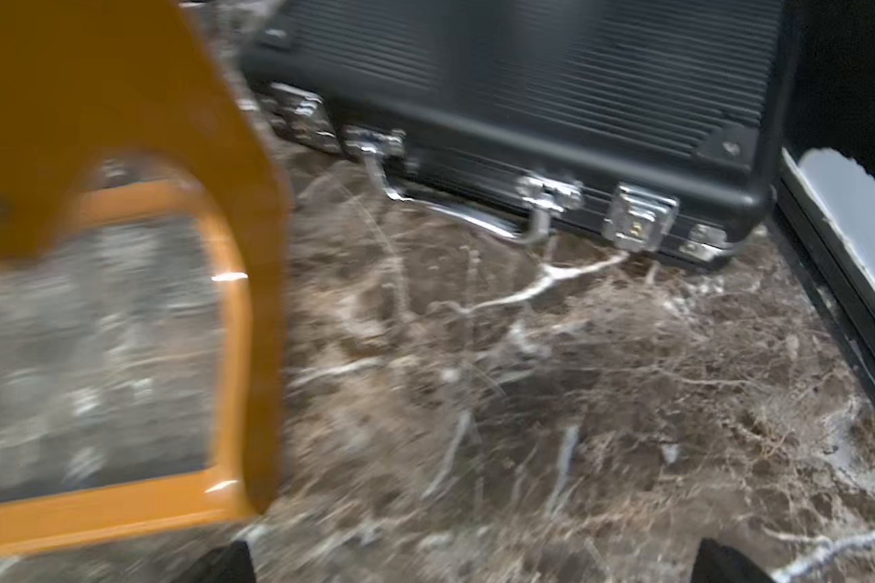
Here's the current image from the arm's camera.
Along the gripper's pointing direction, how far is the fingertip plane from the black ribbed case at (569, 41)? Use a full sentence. Along the gripper's pointing direction, the black ribbed case at (569, 41) lies ahead of the fingertips by 22.0 centimetres.
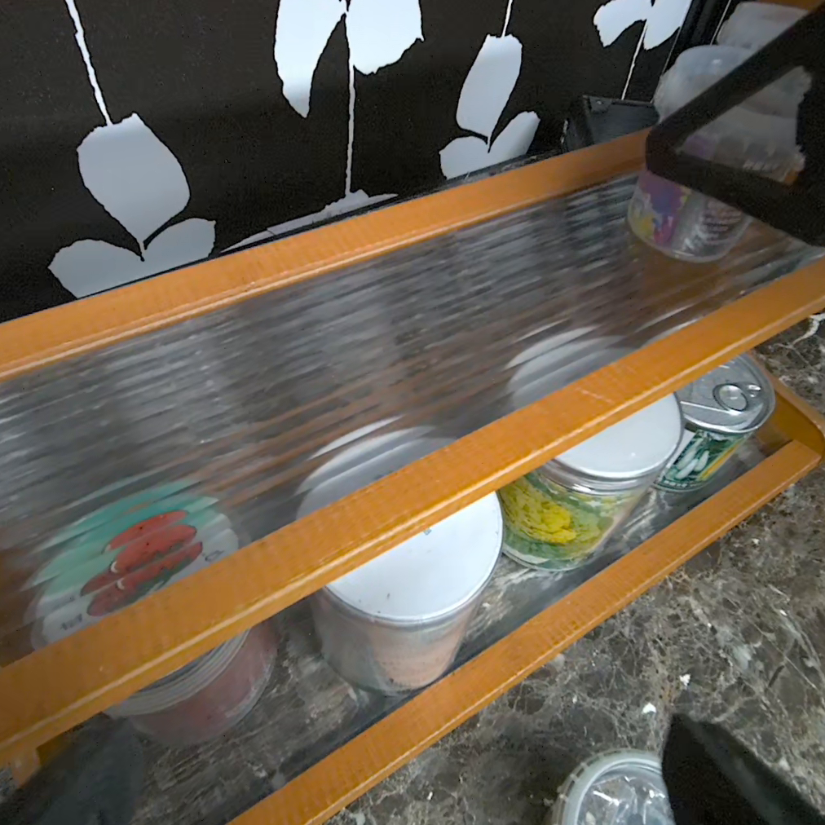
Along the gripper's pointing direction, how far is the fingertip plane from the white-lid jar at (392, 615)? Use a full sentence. Along the gripper's pointing direction, the white-lid jar at (392, 615) lies ahead of the fingertips by 8.9 centimetres.
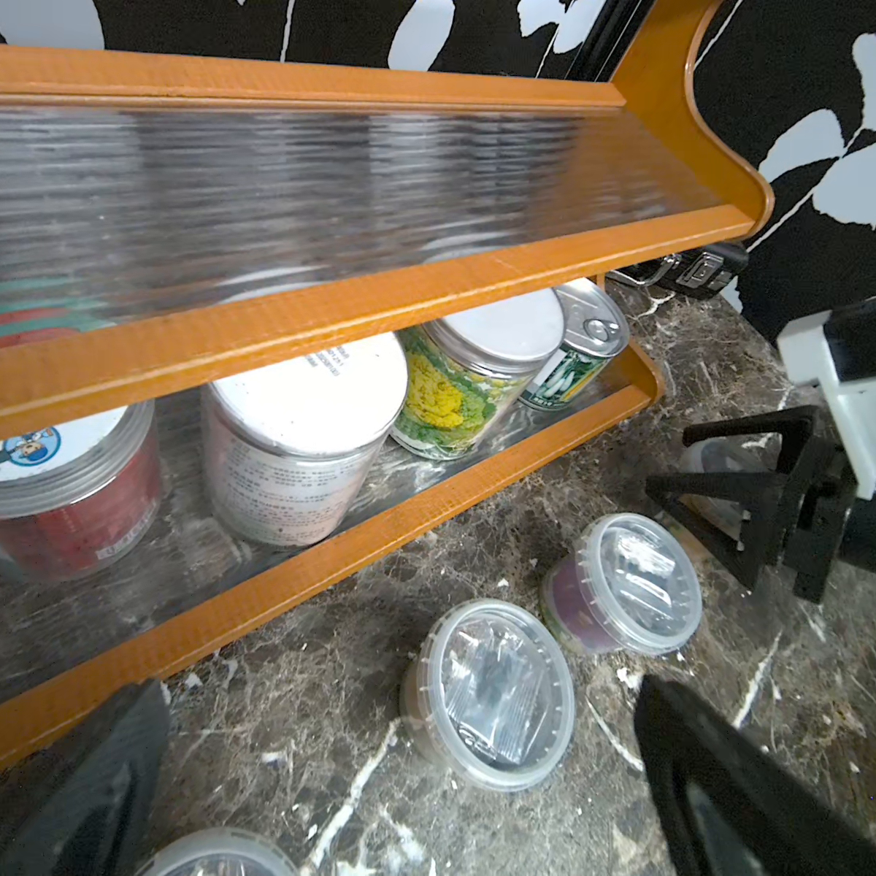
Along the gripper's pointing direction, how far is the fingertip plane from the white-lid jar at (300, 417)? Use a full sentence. Along the gripper's pointing direction, the white-lid jar at (300, 417) lies ahead of the fingertips by 10.2 centimetres.
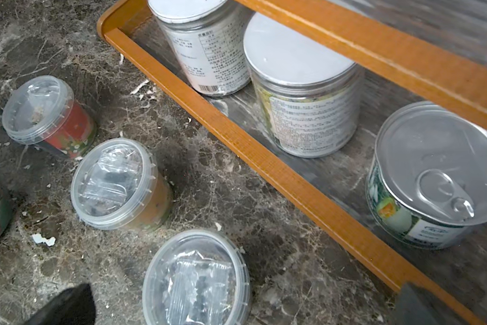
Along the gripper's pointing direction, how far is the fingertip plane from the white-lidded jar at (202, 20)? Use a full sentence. Along the gripper's pointing direction, the white-lidded jar at (202, 20) lies ahead of the fingertips by 18.7 centimetres.
